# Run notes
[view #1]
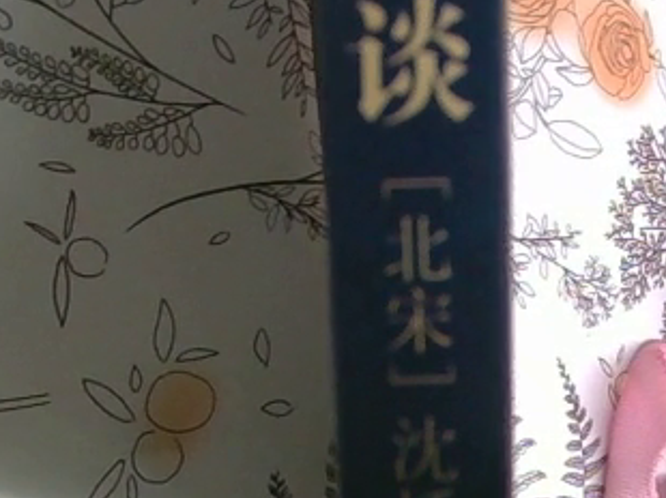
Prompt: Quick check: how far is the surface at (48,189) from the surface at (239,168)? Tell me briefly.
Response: Estimated: 3.4 cm.

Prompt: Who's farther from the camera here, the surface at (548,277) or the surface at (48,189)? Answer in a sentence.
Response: The surface at (548,277) is further.

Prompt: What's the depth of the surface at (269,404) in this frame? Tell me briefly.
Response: Around 16.0 cm.

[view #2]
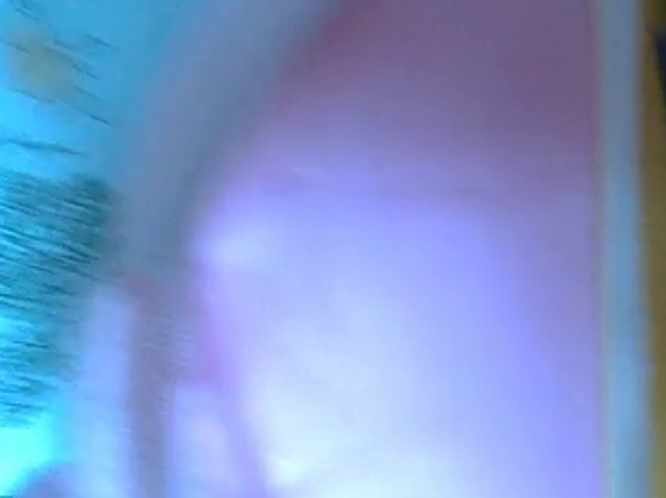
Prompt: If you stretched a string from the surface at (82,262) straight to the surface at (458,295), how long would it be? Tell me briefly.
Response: Best guess: 10.1 cm.

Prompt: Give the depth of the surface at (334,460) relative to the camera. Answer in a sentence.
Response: It's 23.1 cm away.

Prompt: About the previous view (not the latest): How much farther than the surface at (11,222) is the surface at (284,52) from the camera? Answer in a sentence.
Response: The surface at (284,52) is farther by 2.6 cm.

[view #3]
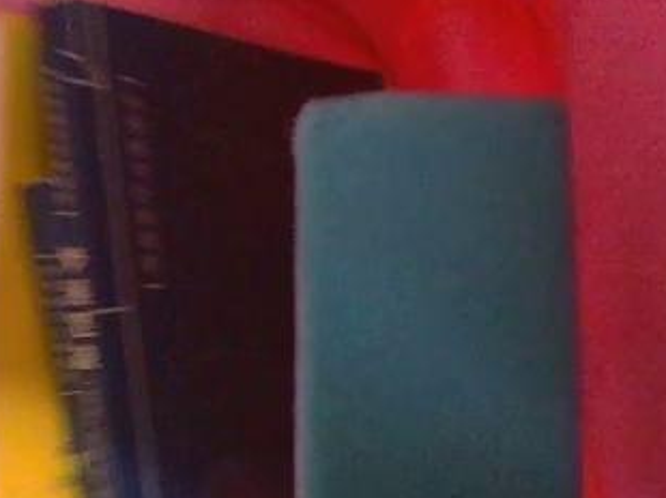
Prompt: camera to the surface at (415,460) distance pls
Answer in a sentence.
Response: It's about 5.0 cm away.

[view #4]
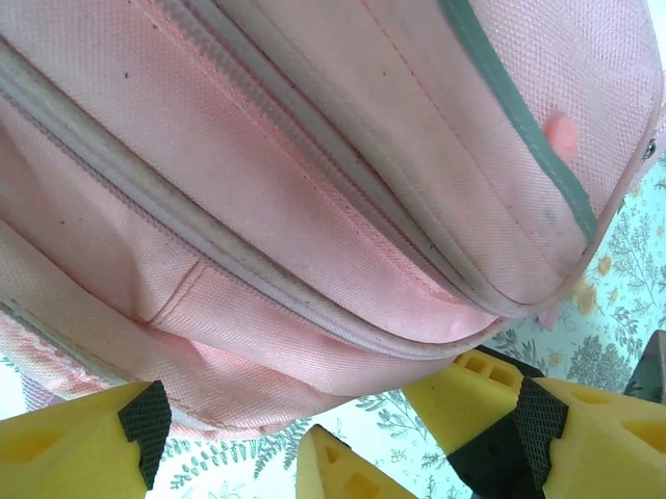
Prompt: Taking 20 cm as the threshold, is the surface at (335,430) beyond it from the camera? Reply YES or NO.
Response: YES

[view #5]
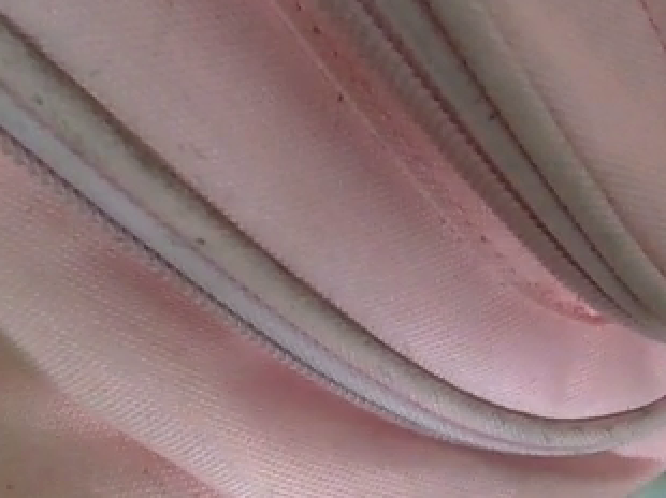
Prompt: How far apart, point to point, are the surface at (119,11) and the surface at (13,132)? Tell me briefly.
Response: Around 1.4 cm.

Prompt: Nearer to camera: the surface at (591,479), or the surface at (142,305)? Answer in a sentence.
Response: The surface at (142,305) is the nearer one.

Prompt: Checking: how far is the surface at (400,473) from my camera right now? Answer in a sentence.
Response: The camera is 11.5 cm from the surface at (400,473).

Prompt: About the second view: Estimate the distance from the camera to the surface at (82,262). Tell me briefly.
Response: Looks like 20.8 cm.

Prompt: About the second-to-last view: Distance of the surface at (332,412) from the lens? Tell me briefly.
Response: About 24.9 cm.

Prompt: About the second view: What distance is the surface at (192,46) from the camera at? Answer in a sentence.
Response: I'd say 21.9 cm.

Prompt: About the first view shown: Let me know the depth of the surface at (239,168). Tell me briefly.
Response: Roughly 15.5 cm from the viewpoint.

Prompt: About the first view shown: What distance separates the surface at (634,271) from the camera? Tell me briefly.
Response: 22.1 cm, roughly.

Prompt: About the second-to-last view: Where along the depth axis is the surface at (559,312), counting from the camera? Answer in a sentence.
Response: I'd say 36.1 cm.

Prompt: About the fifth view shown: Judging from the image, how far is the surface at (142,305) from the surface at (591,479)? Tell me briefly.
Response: Just about 7.3 cm.

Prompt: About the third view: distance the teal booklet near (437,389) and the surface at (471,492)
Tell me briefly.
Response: Around 0.7 cm, point to point.

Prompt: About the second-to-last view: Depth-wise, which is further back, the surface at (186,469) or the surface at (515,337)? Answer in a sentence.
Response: I'd go with the surface at (515,337).

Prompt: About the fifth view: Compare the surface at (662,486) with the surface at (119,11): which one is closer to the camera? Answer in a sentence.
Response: The surface at (119,11) is closest.

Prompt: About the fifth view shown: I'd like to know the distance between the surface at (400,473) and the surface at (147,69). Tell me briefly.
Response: Around 6.5 cm, point to point.

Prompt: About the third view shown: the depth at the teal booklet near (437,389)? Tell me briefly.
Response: Maybe 4.9 cm.

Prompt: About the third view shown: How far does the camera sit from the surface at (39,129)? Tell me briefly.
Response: Approximately 18.0 cm.

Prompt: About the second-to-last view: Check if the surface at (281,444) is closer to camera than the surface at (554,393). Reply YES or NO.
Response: NO

